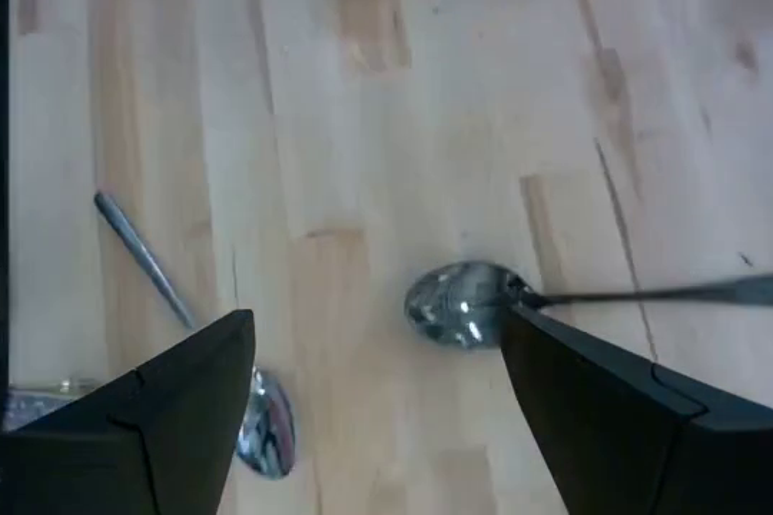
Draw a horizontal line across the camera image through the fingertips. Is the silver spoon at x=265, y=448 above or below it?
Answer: Below.
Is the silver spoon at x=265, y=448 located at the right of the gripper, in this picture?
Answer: No.
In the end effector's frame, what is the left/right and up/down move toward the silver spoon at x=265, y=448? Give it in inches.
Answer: 2.0 inches to the left, 4.6 inches down.
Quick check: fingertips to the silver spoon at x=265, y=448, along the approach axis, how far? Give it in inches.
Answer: About 3.4 inches.
